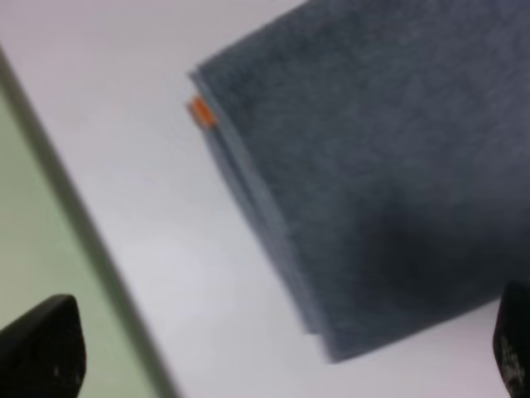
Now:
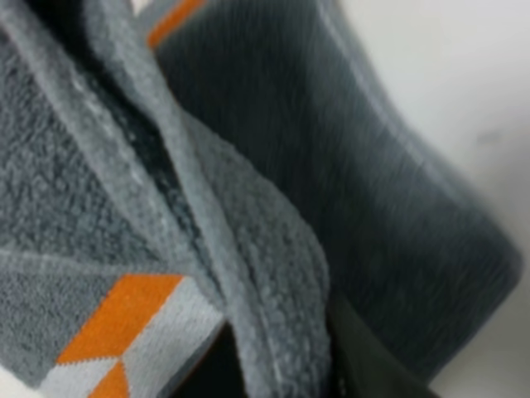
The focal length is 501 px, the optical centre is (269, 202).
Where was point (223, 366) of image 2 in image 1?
on the gripper
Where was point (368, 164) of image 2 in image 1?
out of view
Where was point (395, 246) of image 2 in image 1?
out of view
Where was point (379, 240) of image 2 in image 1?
out of view
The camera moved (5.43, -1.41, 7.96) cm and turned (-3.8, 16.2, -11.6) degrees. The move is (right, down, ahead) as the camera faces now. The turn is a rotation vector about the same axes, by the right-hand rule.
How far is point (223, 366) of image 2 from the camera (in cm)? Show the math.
Match in image 1: it moves with the camera, so can't triangulate
Estimated depth ≈ 8.8 cm
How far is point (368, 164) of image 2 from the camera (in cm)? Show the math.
Match in image 1: out of view, so can't triangulate
Estimated depth ≈ 19.5 cm
